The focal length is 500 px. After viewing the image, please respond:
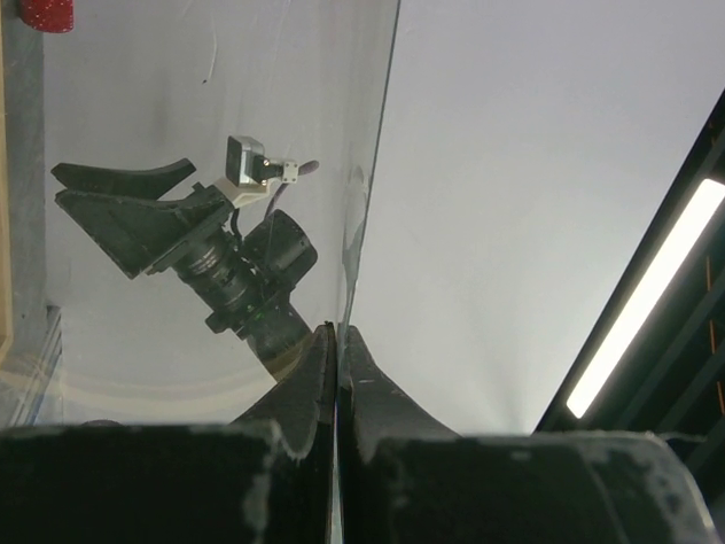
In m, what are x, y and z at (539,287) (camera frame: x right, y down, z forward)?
(0.308, 0.027, 0.878)

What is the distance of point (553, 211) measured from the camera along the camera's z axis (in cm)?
80.5

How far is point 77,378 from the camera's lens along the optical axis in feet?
2.428

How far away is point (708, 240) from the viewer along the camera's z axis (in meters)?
1.926

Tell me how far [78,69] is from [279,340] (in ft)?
1.222

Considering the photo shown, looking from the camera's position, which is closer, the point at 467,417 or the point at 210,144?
the point at 210,144

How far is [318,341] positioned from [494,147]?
0.660 meters

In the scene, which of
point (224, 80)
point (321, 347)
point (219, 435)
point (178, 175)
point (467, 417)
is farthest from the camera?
point (467, 417)

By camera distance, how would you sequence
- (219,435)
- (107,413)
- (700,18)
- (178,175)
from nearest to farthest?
(219,435)
(178,175)
(700,18)
(107,413)

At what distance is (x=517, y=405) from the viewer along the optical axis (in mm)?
1030

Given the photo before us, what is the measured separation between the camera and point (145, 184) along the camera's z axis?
454 millimetres

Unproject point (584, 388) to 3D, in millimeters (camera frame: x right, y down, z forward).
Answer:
(996, 524, 2262)

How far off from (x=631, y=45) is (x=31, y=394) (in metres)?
0.894

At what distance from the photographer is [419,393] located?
0.945 metres

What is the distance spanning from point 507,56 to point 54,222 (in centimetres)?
61.4

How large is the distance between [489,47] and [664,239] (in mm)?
1768

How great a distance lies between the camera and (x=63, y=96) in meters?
0.538

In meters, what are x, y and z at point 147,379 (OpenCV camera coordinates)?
(-0.342, 0.170, 0.774)

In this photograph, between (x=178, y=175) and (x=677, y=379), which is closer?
(x=178, y=175)

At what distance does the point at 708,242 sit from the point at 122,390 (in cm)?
207.4

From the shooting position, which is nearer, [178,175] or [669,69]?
[178,175]

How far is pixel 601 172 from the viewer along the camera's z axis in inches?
31.05

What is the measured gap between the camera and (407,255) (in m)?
0.778
